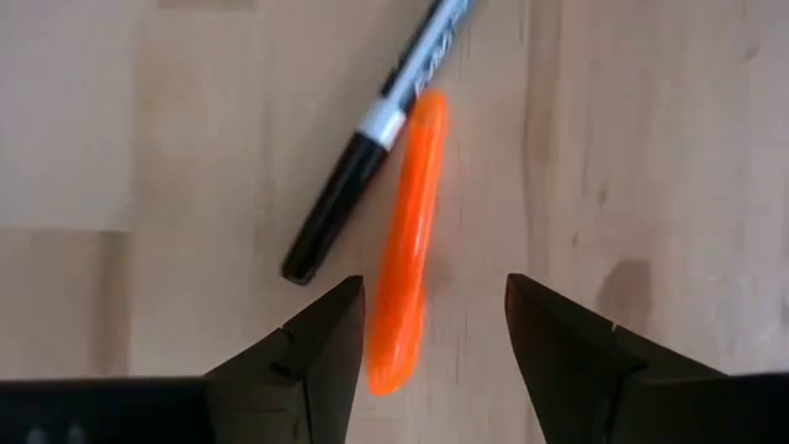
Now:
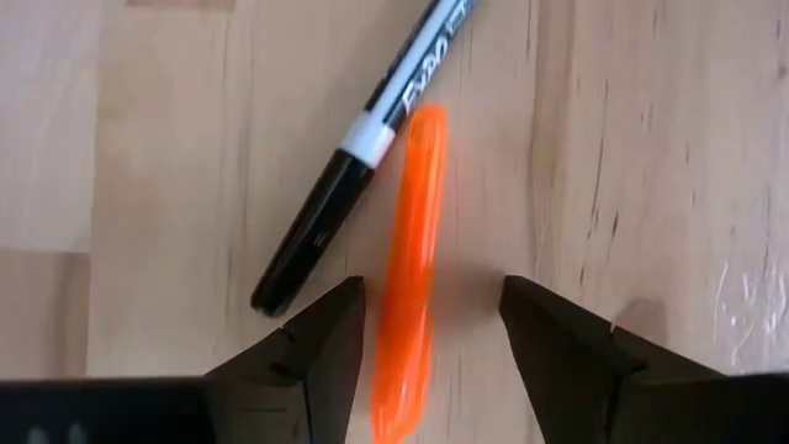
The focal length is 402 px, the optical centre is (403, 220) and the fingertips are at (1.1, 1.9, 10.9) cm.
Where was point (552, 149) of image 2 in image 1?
[545, 129]
